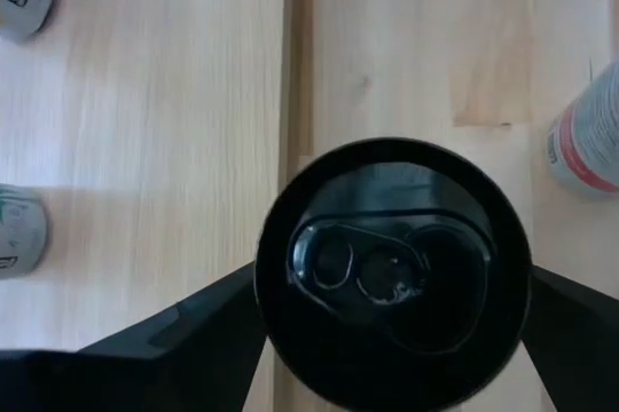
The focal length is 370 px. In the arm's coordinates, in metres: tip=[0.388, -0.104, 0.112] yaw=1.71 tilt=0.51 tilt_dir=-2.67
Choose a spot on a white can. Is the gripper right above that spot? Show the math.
White can: pixel (16, 215)
Where the gripper would land: (391, 274)
Offset right in the image ~ -0.210 m
Offset up in the image ~ 0.027 m
Image right, in the arm's axes = (cos(yaw), sin(yaw)) = (cos(1.71), sin(1.71)) = (-0.139, 0.990)
Image up, in the arm's axes = (-sin(yaw), cos(yaw)) = (-0.990, -0.139)
Move = offset right * image right + offset up * image up = -0.210 * (-0.139, 0.990) + 0.027 * (-0.990, -0.139) = (0.002, -0.212) m
Target = tip + move = (0.388, -0.104) + (0.002, -0.212) = (0.390, -0.316) m
Length of the move = sqrt(0.002**2 + (-0.212)**2) = 0.212 m
Lined up (within 0.02 m)? 0.212 >= 0.02, so no
